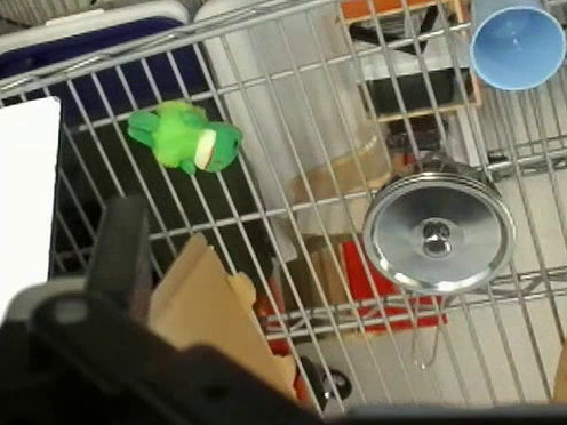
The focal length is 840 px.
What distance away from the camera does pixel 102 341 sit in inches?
4.33

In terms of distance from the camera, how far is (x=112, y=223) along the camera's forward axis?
144mm

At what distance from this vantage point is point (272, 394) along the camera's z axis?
9.3 cm

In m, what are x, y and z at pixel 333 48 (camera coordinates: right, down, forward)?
(0.057, -0.189, 0.956)

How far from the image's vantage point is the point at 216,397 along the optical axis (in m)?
0.092

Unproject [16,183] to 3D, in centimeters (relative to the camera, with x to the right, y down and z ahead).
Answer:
(-19.0, -2.1, 58.6)

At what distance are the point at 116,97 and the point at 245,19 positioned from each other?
0.449 feet

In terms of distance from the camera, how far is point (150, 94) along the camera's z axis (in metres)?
0.639

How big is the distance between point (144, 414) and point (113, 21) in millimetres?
968

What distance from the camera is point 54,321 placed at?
11.3cm

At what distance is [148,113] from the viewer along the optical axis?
575 mm

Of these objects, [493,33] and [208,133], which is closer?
[493,33]

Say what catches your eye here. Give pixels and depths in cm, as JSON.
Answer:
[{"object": "pot", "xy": [446, 166], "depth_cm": 57.4}, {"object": "lid", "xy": [407, 239], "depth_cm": 59.6}]

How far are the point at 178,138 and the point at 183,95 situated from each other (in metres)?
0.045

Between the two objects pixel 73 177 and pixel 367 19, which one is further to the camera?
pixel 367 19

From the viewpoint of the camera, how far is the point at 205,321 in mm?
633

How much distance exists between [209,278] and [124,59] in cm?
17.9

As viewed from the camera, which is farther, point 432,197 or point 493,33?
point 432,197
